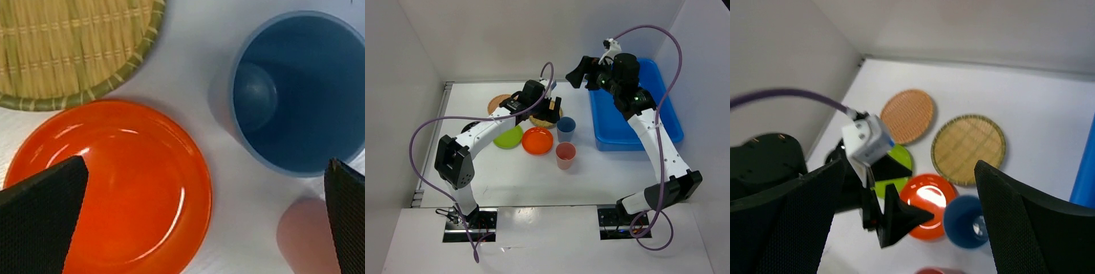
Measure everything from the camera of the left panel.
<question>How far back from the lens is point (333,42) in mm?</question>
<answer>Approx. 226 millimetres.</answer>
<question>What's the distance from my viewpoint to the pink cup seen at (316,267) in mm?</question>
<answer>Approx. 253 millimetres.</answer>
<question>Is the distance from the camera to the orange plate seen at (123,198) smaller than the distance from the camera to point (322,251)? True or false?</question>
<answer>False.</answer>
